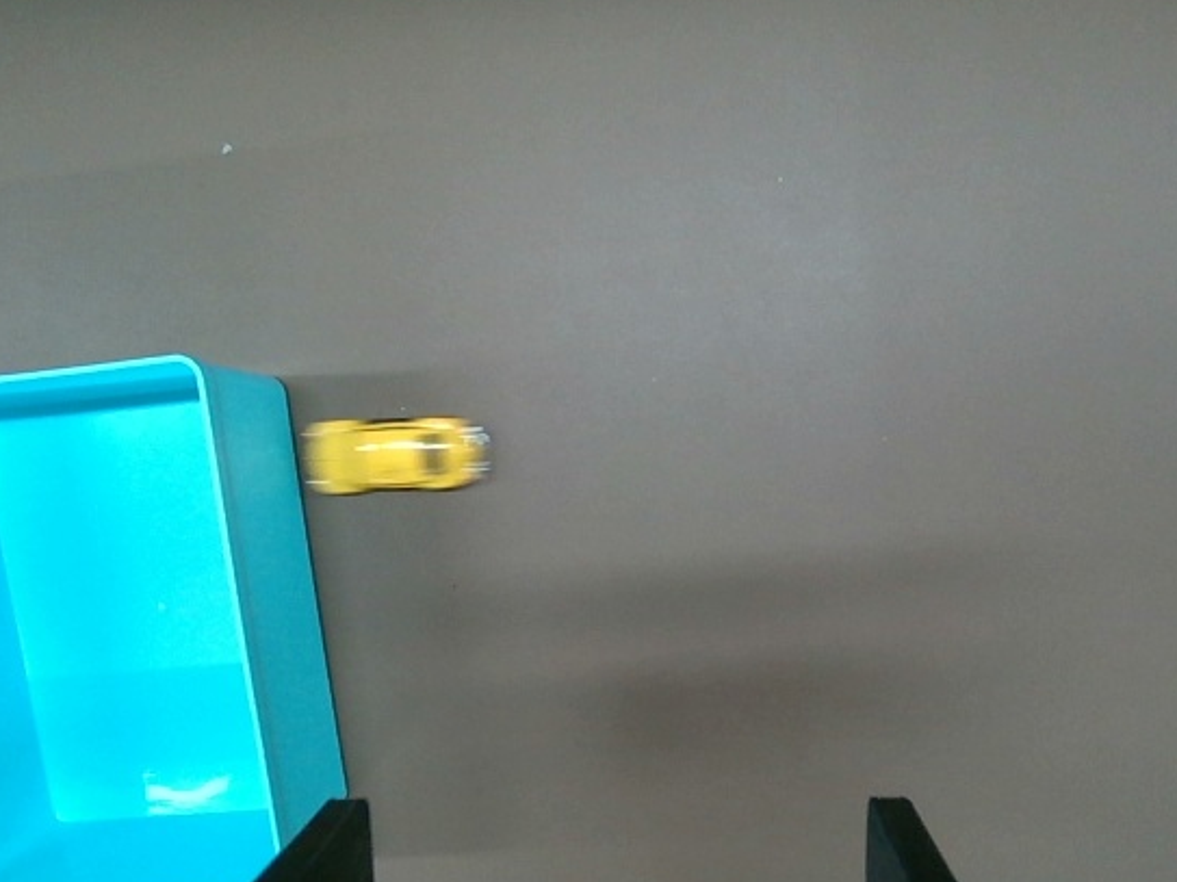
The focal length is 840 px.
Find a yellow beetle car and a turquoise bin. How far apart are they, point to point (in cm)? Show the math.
Yellow beetle car: at (436, 454), depth ~ 54.4 cm
Turquoise bin: at (157, 731), depth ~ 57.8 cm
Difference in the image plane ~ 28.0 cm
Depth difference = 57.8 - 54.4 = 3.4 cm
Distance = sqrt(difference in the image plane**2 + depth difference**2) = sqrt(28.0**2 + 3.4**2) = 28.2 cm
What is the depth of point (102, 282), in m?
0.551
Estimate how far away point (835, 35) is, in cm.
49.9
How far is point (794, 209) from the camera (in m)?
0.514
